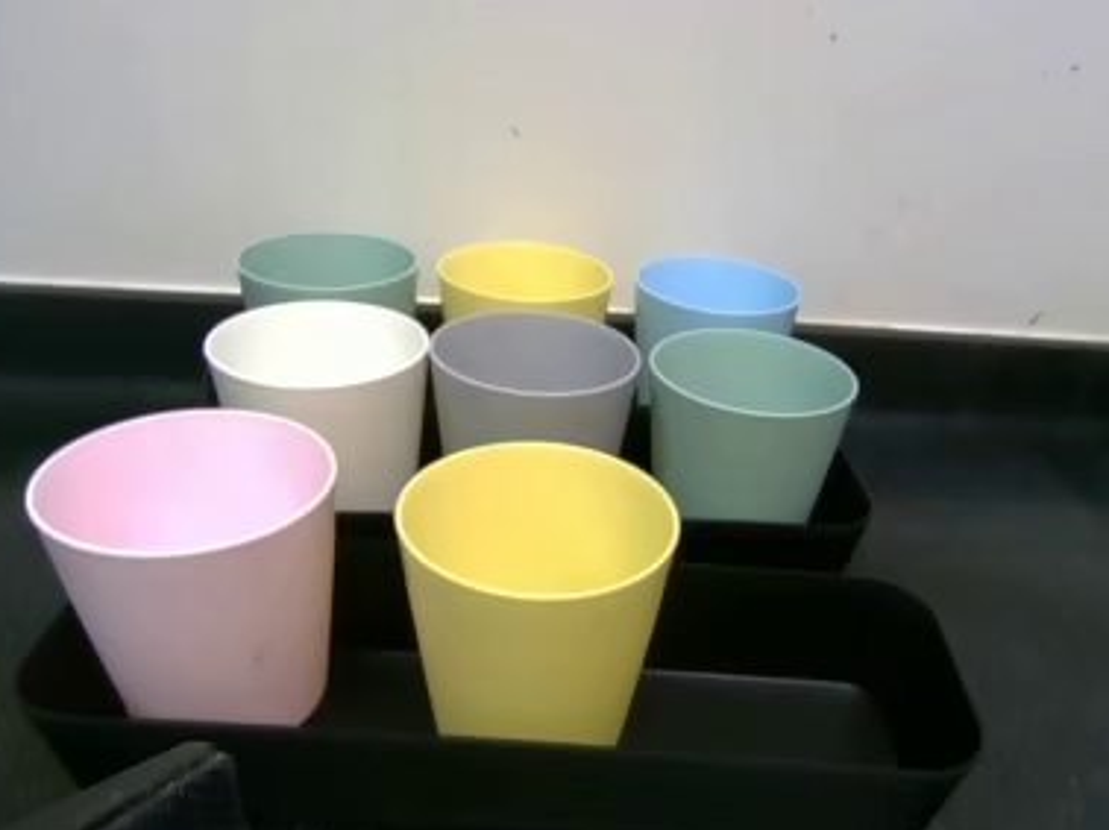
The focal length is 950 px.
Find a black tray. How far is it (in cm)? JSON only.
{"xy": [802, 734], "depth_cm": 33.0}
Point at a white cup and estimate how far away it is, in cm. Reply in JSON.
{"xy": [315, 362], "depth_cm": 37.8}
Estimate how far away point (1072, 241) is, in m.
0.562
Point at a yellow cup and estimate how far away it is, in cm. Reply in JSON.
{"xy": [535, 523], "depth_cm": 30.8}
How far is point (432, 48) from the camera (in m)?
0.472
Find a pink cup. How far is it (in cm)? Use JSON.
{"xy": [177, 502], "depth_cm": 29.9}
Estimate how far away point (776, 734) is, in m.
0.328
